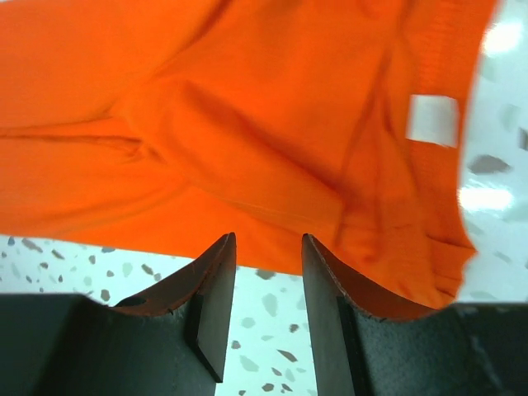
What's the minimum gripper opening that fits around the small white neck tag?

0.027 metres

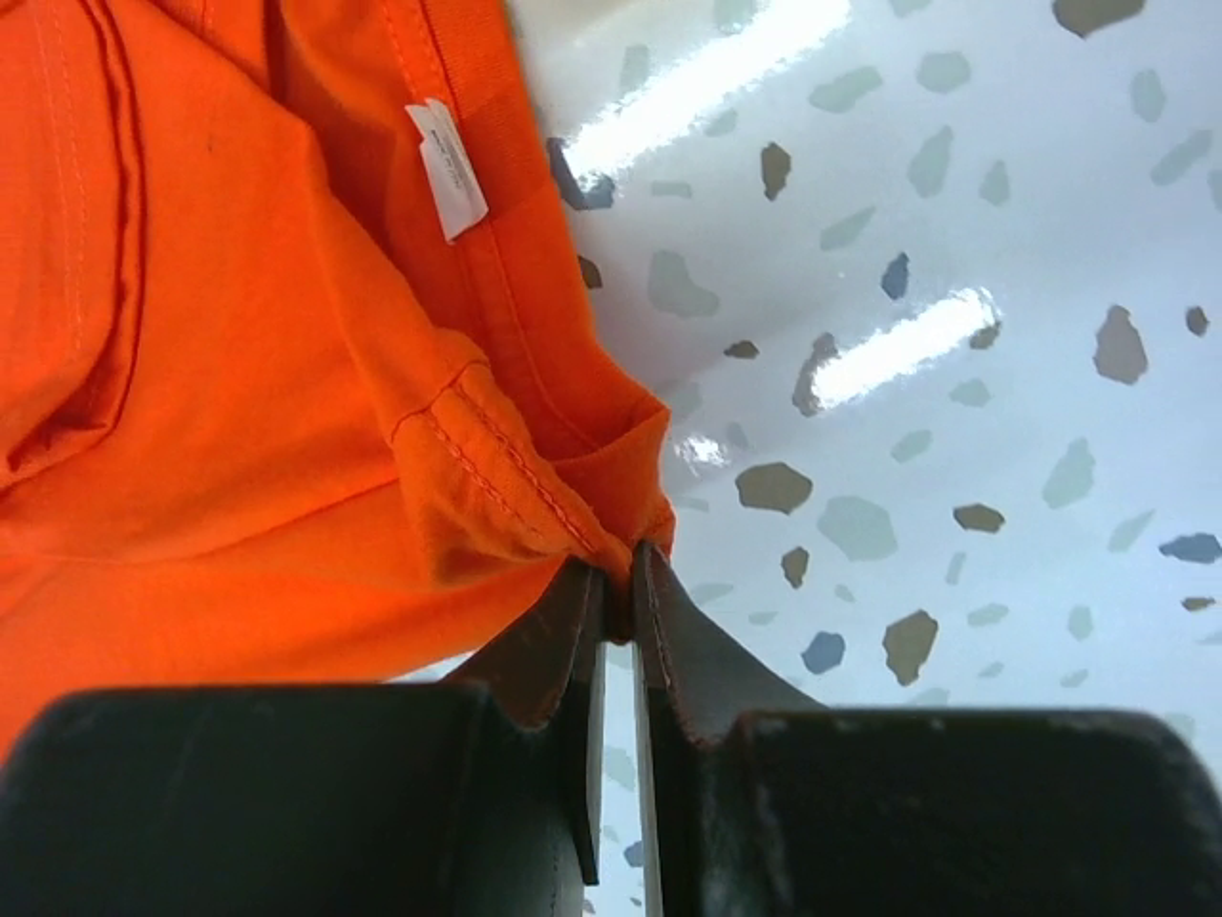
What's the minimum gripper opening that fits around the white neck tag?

0.011 metres

